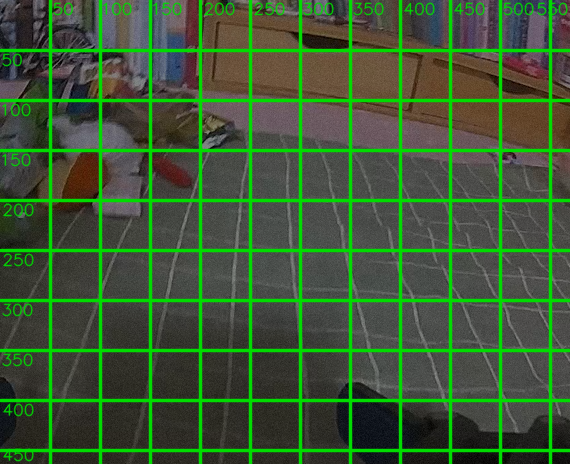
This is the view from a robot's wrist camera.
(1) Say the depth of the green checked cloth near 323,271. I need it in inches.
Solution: 10.1
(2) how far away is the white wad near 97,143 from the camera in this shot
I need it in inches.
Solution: 10.2
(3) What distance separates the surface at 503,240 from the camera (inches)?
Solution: 12.8
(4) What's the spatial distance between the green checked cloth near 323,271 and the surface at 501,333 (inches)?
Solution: 3.9
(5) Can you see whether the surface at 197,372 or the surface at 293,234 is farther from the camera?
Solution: surface at 293,234
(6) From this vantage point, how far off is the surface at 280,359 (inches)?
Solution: 7.8
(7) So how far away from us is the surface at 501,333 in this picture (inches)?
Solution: 9.3
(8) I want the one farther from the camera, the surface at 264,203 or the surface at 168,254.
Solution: surface at 264,203
